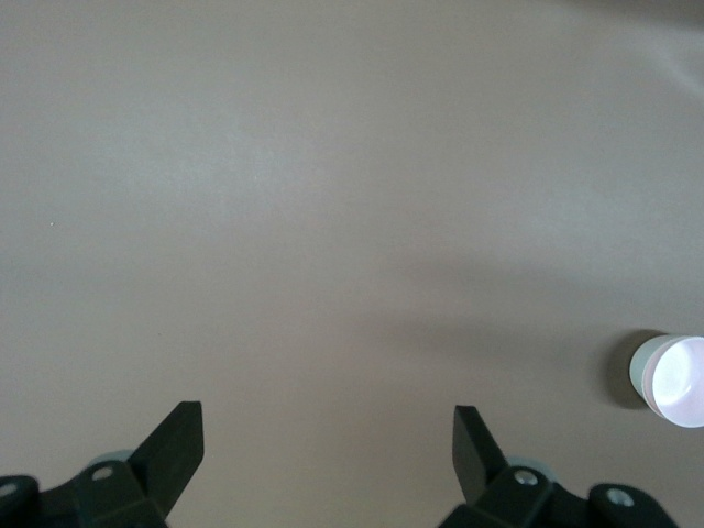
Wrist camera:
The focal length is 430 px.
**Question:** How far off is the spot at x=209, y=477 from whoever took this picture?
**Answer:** 24.7 in

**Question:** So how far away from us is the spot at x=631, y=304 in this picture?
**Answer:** 23.4 in

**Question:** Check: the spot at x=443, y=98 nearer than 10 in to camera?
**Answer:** no

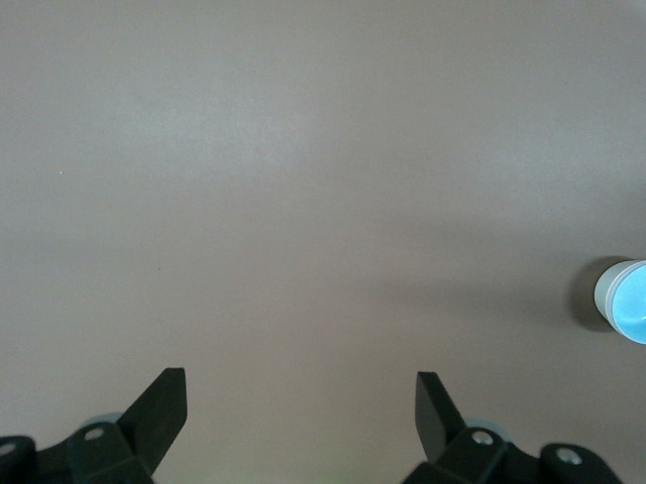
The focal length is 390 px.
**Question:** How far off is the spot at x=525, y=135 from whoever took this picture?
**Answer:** 21.9 in

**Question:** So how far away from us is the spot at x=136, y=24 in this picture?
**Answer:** 21.9 in

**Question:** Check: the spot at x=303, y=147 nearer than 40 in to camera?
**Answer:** yes

